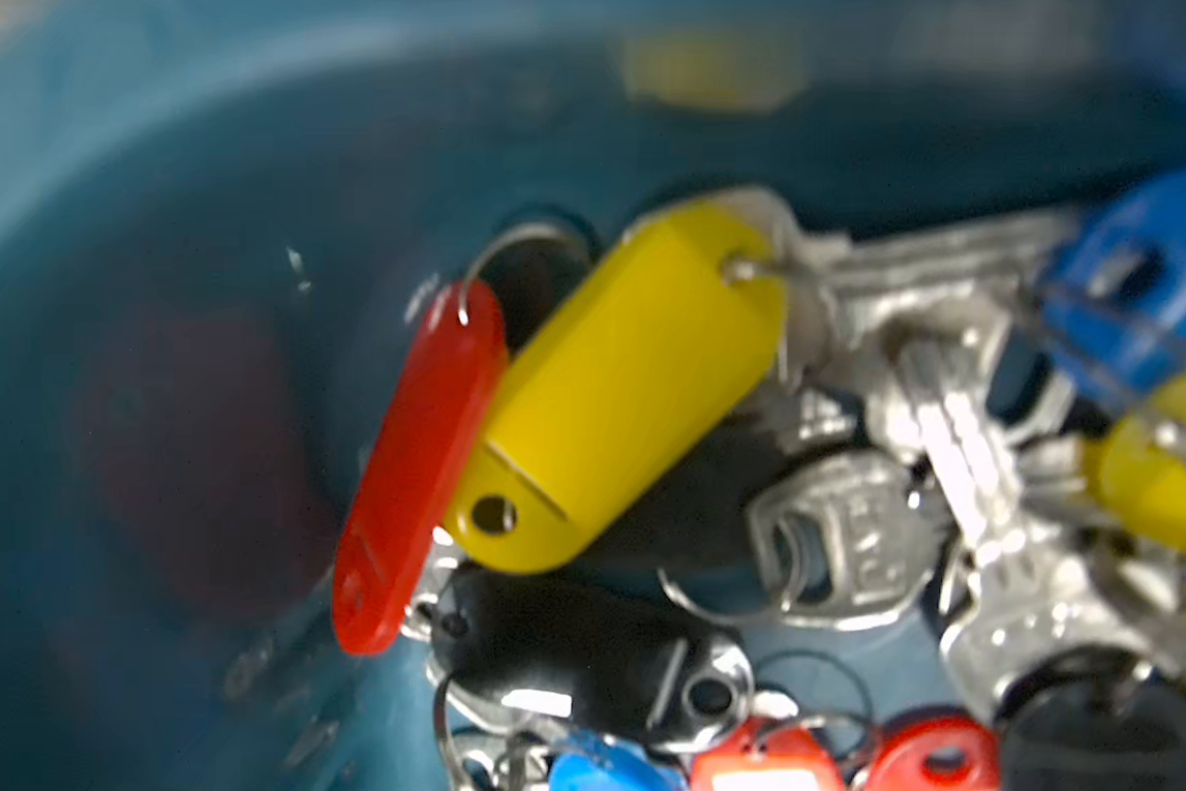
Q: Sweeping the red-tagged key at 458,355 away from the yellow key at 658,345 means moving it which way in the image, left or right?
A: left
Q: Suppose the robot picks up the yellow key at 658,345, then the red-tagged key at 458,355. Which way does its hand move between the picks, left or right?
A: left
